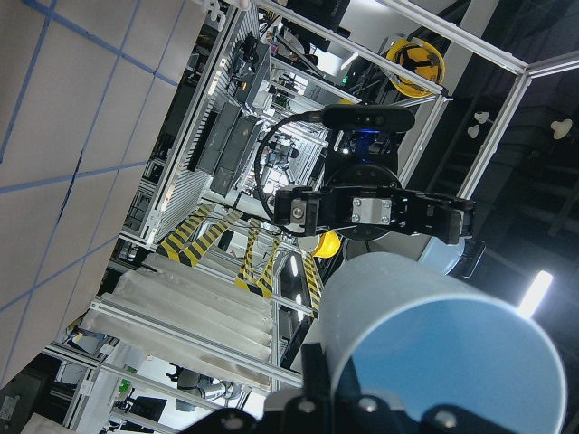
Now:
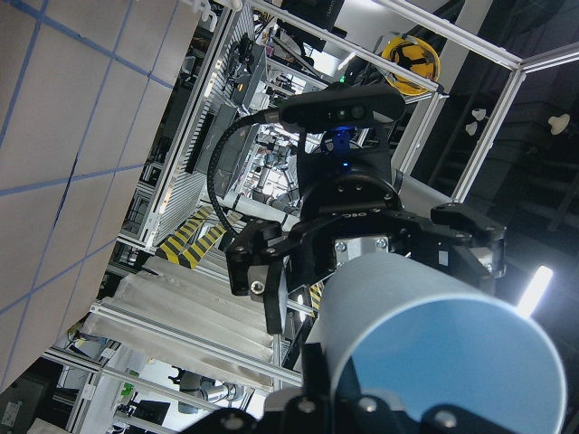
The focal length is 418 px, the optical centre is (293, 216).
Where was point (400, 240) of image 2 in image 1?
moved
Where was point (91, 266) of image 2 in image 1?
[93, 262]
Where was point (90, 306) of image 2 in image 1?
[91, 303]
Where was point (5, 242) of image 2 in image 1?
[9, 239]
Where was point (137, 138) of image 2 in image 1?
[141, 136]
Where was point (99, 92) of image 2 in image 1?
[105, 89]
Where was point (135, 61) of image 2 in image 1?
[141, 58]
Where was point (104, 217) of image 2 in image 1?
[107, 214]
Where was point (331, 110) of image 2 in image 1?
moved
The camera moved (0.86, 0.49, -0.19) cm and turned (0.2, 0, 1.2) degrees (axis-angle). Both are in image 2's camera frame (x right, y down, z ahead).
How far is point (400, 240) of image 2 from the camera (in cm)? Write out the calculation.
Match in image 1: it moved, so can't triangulate
Estimated depth ≈ 24.5 cm
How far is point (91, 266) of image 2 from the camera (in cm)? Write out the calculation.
Match in image 1: (93, 262)
Lens distortion: small
With the camera's turn undone = (93, 262) rotated by (-0.2, 0, -1.2) degrees = (94, 268)
Disparity in x = 94 - 91 = 3 px, too small to triangulate
Estimated depth ≈ 116.3 cm
